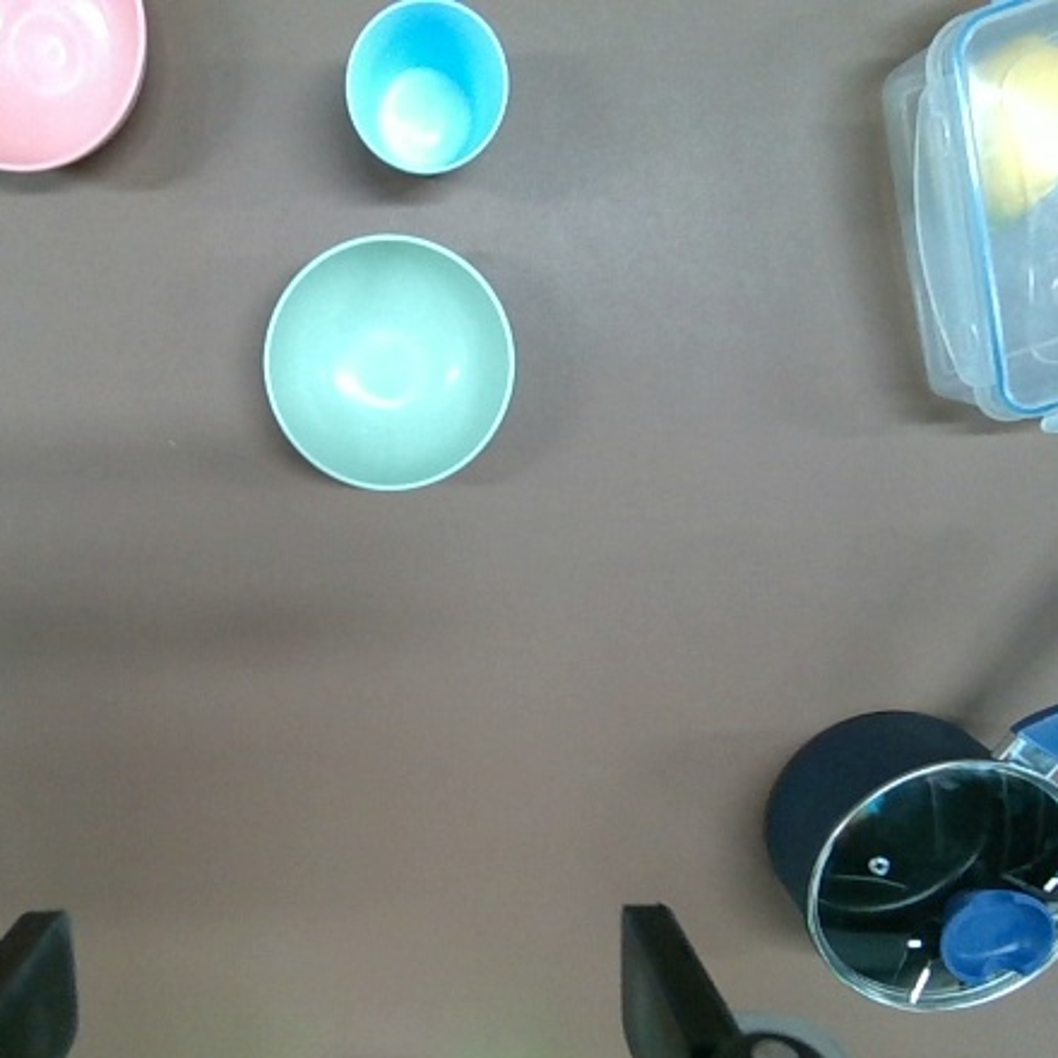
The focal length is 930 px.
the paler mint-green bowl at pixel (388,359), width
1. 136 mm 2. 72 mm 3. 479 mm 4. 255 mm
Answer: 1.
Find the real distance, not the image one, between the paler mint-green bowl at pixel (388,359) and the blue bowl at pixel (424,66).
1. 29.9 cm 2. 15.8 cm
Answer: 2.
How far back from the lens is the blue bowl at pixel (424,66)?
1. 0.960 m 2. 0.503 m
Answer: 2.
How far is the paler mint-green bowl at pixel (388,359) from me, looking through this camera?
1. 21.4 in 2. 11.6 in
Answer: 1.
